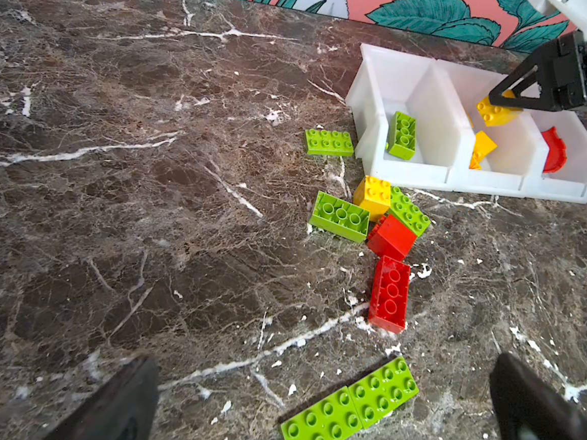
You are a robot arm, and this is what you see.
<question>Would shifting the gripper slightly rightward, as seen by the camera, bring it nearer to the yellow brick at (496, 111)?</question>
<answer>Yes</answer>
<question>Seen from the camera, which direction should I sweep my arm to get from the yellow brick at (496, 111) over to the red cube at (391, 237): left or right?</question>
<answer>Left</answer>
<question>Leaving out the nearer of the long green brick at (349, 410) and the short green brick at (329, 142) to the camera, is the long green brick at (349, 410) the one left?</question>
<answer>No</answer>
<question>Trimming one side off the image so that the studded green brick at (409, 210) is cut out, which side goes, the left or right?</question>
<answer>Right</answer>
